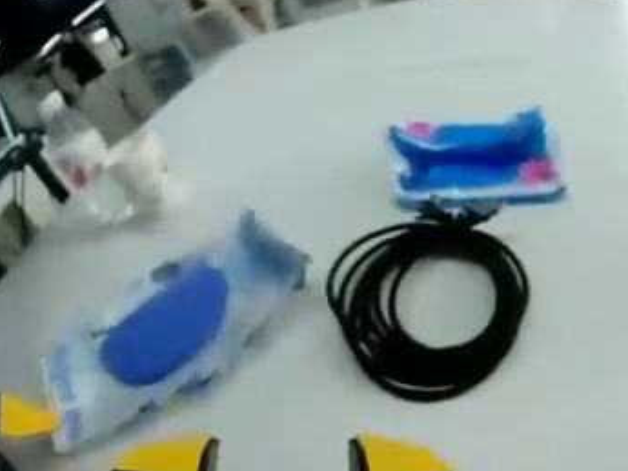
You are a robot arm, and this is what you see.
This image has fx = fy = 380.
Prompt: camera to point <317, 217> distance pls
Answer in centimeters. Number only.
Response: 29.8

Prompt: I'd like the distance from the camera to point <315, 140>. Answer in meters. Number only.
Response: 0.397

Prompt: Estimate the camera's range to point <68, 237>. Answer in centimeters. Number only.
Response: 45.7

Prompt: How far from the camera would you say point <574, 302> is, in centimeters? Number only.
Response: 17.2

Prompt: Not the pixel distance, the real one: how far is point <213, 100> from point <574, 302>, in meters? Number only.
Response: 0.659

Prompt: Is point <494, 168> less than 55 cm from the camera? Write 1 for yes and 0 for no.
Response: 1

